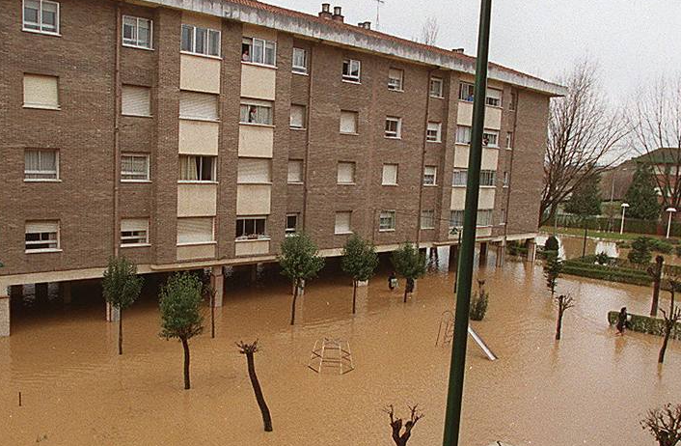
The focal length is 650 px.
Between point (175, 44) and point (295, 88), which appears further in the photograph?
point (295, 88)

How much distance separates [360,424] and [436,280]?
21798 millimetres

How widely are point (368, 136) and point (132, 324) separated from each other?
48.0 feet

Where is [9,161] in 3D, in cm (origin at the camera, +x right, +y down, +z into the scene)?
(-1044, -193, 1994)

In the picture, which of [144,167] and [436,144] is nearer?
[144,167]

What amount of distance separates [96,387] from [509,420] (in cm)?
1073

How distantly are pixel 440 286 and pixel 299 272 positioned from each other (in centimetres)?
1186

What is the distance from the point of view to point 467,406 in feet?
56.4

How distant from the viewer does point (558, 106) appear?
5904 centimetres

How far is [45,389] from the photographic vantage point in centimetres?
1621

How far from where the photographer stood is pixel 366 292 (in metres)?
31.3

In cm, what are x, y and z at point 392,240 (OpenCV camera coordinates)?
(254, 96, 3357)

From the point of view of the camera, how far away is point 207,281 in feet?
87.2

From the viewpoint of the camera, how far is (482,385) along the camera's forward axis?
19.2 m

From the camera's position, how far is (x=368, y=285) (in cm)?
3330

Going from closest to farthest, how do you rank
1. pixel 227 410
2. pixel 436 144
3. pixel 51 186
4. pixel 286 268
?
pixel 227 410
pixel 51 186
pixel 286 268
pixel 436 144

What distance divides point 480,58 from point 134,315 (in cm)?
2102

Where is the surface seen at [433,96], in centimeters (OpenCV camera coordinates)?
(475, -655, 3529)

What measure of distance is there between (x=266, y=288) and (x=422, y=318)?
7.89m

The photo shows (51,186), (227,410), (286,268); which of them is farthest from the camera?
(286,268)

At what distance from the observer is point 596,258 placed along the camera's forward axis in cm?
4410

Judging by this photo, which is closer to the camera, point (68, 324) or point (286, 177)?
point (68, 324)

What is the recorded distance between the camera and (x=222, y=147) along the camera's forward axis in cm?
2493
